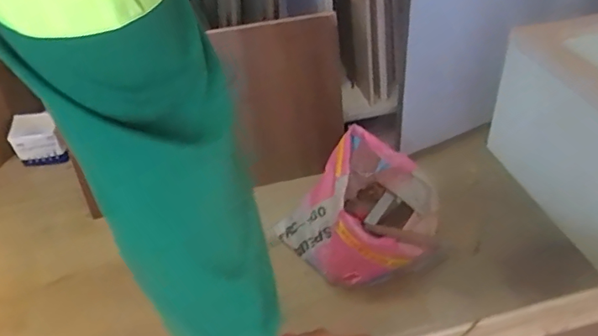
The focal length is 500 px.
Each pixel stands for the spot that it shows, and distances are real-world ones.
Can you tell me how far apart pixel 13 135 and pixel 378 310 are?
1027mm

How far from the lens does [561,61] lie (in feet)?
2.132

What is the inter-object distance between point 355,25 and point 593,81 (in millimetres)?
758

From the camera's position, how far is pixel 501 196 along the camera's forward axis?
1143 millimetres

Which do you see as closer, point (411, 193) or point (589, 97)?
point (589, 97)

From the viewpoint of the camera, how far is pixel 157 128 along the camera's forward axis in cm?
27.6

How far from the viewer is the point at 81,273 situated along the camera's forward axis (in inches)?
44.51

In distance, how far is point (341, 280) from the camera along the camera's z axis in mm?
1014

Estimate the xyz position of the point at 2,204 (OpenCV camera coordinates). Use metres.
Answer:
(-0.767, 0.095, 1.309)

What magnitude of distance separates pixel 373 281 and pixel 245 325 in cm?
61.4

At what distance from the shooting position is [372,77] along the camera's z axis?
1.342m

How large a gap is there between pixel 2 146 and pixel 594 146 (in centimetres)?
140.1

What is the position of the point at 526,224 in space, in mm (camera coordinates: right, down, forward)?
(498, 124, 1107)

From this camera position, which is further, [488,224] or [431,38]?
[488,224]

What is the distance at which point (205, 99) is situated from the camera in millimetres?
292

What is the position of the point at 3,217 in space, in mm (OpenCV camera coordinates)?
(-744, 126, 1272)

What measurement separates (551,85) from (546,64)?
0.031 meters

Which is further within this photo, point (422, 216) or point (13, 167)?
point (13, 167)

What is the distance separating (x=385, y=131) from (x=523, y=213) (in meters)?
0.405

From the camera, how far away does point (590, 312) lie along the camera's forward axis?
1.602 feet

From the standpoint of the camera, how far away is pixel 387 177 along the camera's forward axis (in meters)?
1.082

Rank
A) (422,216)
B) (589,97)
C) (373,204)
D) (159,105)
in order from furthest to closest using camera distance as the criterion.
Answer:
(373,204)
(422,216)
(589,97)
(159,105)

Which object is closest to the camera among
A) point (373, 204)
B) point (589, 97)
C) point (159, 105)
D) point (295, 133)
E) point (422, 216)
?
point (159, 105)
